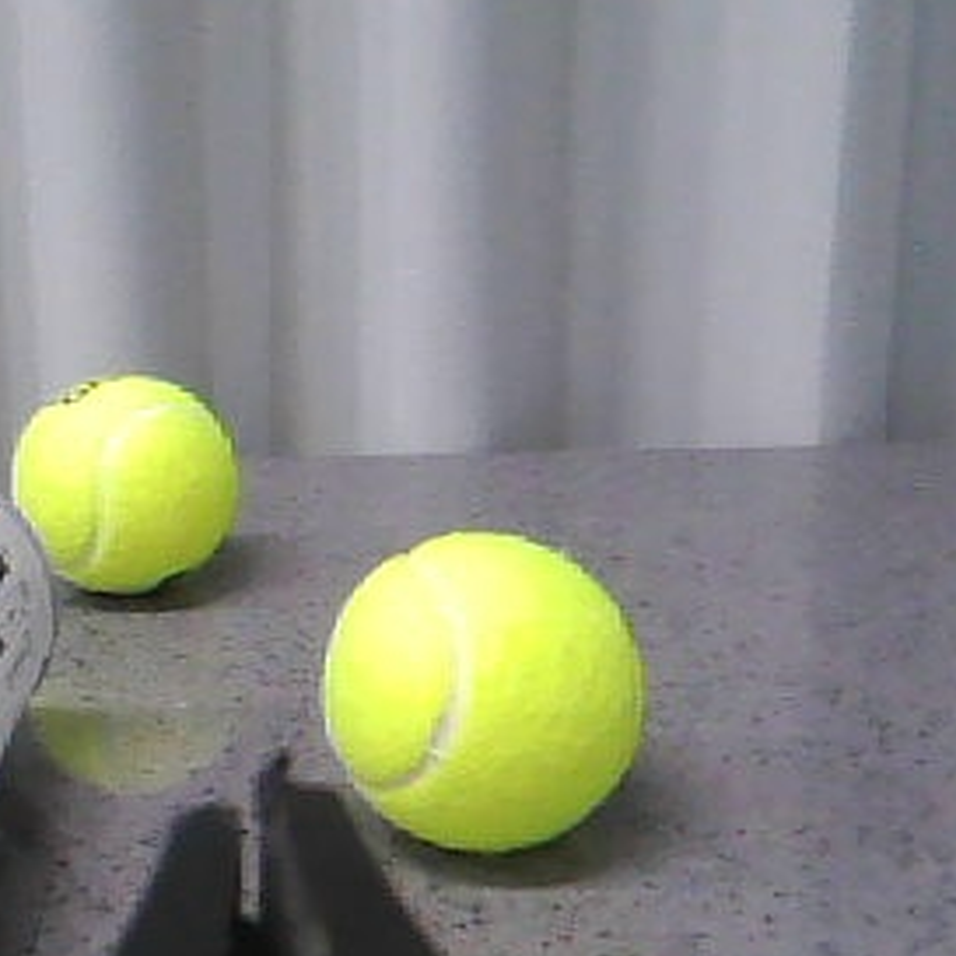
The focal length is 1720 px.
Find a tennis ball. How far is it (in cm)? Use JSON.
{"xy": [488, 670], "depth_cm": 33.3}
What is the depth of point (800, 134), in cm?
63.0
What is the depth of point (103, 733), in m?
0.42
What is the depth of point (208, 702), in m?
0.44
